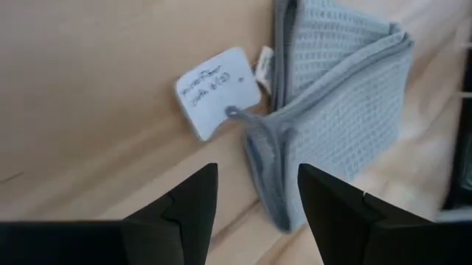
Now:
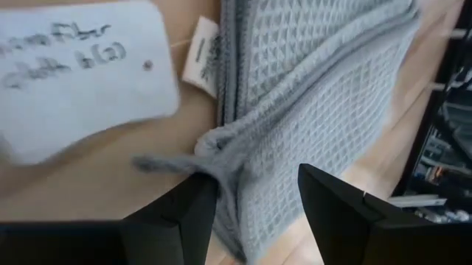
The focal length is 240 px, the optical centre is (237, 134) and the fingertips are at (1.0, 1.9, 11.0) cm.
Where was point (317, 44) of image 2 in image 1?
[335, 64]
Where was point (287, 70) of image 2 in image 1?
[316, 78]
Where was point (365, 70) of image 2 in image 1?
[373, 83]
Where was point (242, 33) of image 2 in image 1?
[287, 54]
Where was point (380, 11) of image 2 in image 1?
[379, 43]
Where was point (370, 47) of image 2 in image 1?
[375, 67]
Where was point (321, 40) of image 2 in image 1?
[337, 61]
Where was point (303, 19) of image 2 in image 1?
[324, 47]
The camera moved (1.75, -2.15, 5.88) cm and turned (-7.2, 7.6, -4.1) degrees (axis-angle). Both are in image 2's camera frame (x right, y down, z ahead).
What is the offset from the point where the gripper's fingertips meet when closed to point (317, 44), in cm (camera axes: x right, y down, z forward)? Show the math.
In image 1: (335, 64)
Lens distortion: small
Without the rotation = (335, 64) rotated by (7.2, -7.6, 4.1) degrees = (309, 40)
Shift in x = 309 - 317 = -8 px, too small to triangulate
Estimated depth ~ 12.8 cm
Right of the camera = (x - centre x) * depth / focal length = (317 - 237) * 12.8 / 240 = 4.3 cm
Down from the camera = (y - centre y) * depth / focal length = (44 - 134) * 12.8 / 240 = -4.8 cm
From the fingertips = (right, down, depth) - fingertips = (4.3, -4.8, 12.8) - (1.0, 1.9, 11.0) = (3.3, -6.7, 1.8) cm
Would the fingertips close on that exact spot? no
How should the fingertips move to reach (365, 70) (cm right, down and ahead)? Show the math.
In image 1: (373, 83)
Lens distortion: too large to triangulate
Estimated depth ~ 16.3 cm
Right of the camera = (x - centre x) * depth / focal length = (365 - 237) * 16.3 / 240 = 8.7 cm
Down from the camera = (y - centre y) * depth / focal length = (70 - 134) * 16.3 / 240 = -4.3 cm
From the fingertips = (right, down, depth) - fingertips = (8.7, -4.3, 16.3) - (1.0, 1.9, 11.0) = (7.7, -6.2, 5.3) cm
Would the fingertips close on that exact spot? no
